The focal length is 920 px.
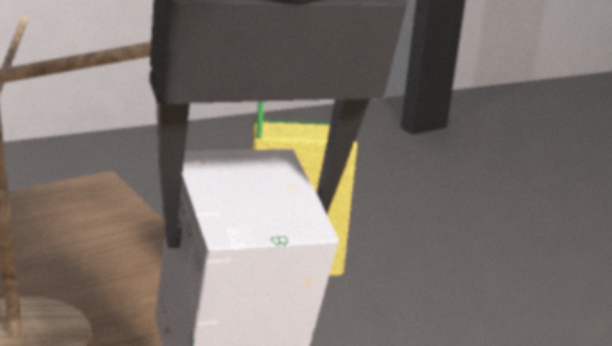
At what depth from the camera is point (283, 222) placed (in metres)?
0.438

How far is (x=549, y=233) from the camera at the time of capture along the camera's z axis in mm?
2538

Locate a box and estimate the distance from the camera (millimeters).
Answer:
(242, 280), 431 millimeters

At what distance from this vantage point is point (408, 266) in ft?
7.639

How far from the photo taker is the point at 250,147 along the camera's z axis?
9.659ft

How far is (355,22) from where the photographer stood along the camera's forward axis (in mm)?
386

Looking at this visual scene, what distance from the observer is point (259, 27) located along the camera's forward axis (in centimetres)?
37.3

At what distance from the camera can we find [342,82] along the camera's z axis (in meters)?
0.403
